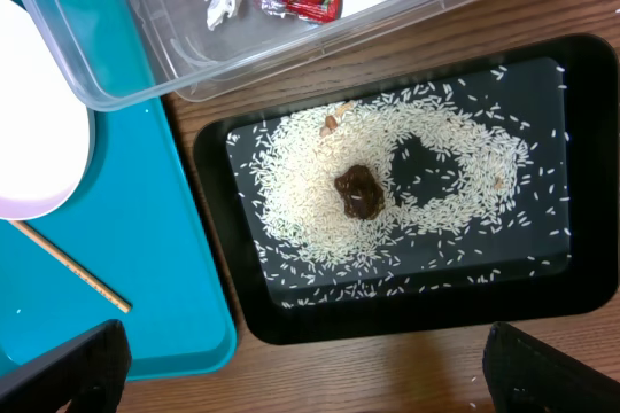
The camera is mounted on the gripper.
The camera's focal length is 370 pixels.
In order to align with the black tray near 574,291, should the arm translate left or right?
Right.
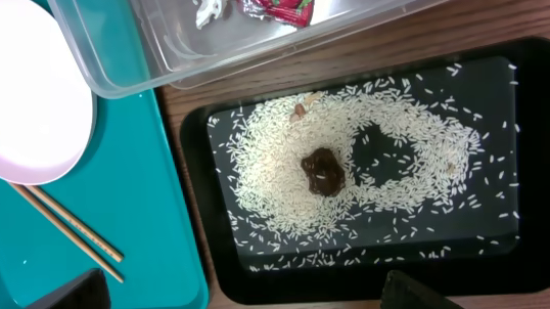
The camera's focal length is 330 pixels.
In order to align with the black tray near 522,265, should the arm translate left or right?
Right.
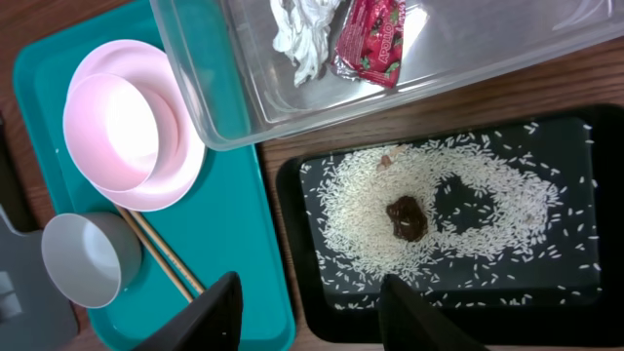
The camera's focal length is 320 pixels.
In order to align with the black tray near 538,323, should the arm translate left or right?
Right.
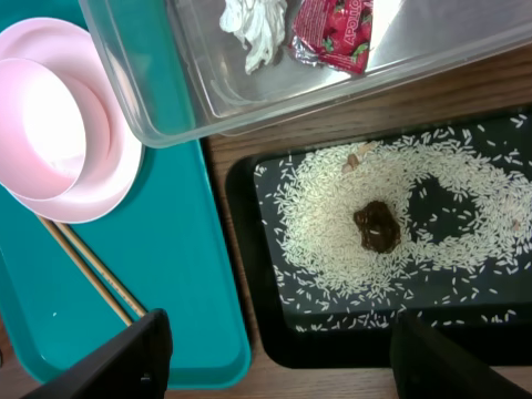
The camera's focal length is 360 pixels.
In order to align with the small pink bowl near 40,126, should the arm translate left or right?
Left.
